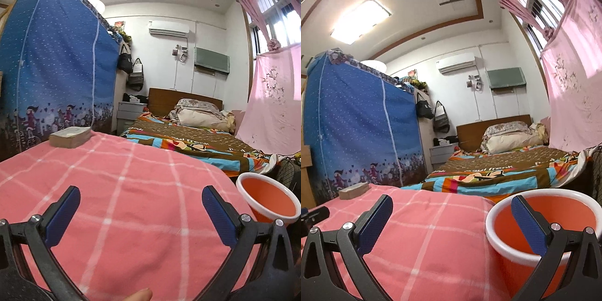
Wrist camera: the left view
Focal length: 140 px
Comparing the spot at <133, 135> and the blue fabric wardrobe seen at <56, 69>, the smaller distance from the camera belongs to the blue fabric wardrobe seen at <56, 69>.
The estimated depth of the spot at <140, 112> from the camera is two hundred twenty-four centimetres.
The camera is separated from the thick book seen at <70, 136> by thirty-five centimetres.
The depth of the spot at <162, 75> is two hundred forty-four centimetres.
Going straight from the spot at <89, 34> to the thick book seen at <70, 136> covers one hundred sixteen centimetres.
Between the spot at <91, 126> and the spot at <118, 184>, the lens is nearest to the spot at <118, 184>.
